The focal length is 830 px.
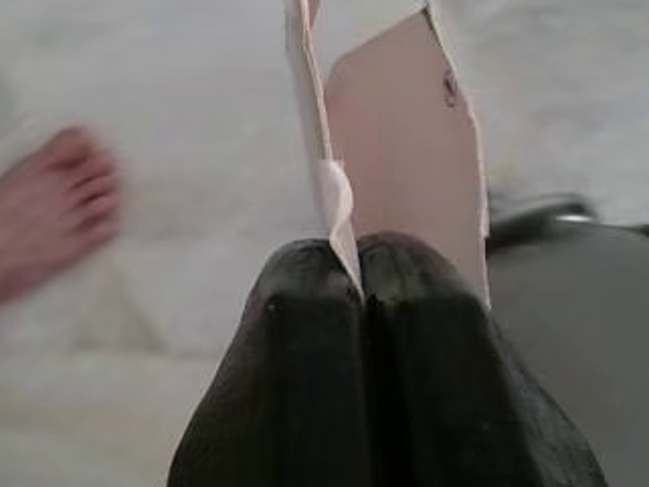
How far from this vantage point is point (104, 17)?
0.638 m

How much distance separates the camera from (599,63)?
0.598 metres

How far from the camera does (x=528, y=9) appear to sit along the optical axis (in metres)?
0.600

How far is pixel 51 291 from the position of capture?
2.210ft

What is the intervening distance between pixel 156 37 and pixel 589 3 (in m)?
0.325

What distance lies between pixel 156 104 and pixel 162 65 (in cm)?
3.0

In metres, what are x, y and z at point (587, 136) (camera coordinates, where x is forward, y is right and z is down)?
(0.606, 0.191, -0.079)

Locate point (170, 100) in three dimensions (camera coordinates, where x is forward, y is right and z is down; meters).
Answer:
(0.636, -0.120, -0.113)

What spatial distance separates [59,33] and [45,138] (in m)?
0.085

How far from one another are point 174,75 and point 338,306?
59.0cm

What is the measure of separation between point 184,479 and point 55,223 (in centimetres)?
59.6

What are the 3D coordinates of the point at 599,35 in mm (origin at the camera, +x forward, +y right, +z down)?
(596, 198, -151)

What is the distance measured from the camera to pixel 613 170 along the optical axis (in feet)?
1.988

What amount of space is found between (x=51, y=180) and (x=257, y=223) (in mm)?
162

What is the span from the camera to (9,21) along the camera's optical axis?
2.141ft

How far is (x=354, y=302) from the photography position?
75mm

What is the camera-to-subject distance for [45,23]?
647mm

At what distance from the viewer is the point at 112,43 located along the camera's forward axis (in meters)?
0.639
